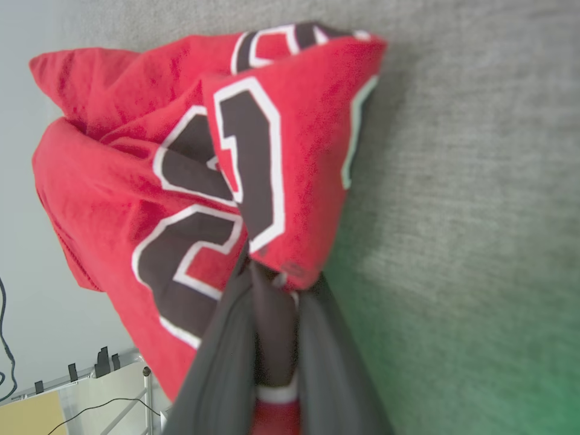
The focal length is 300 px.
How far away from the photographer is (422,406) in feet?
0.282

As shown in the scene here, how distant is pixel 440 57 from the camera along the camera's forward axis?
0.218 ft

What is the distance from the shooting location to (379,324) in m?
0.090

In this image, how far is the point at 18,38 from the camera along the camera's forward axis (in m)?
0.669

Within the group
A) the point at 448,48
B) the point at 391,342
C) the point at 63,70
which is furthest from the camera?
the point at 63,70

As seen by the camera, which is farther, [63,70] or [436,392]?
[63,70]

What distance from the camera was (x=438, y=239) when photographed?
0.074 meters

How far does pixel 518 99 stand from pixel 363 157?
3.5 cm

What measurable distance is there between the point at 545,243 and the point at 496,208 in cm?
1.1

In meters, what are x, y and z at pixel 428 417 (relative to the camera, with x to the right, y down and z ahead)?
(0.040, 0.057, 0.085)

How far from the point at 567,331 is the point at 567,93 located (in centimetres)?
4.7

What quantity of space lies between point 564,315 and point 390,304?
3.7cm

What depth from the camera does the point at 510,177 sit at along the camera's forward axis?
0.063m

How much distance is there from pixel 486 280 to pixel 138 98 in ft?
0.461

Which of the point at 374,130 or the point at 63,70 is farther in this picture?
the point at 63,70

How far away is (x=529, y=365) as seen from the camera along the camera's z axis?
0.219 feet

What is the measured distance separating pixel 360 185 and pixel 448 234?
0.025 metres

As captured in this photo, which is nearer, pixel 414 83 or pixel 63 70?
pixel 414 83

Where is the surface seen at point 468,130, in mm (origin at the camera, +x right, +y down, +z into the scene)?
(39, -19, 66)

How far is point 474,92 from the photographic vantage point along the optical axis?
64mm

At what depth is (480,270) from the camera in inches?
2.74

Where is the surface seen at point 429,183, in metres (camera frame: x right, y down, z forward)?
(0.034, -0.008, 0.073)

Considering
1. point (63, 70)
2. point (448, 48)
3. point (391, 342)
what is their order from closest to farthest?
point (448, 48) < point (391, 342) < point (63, 70)
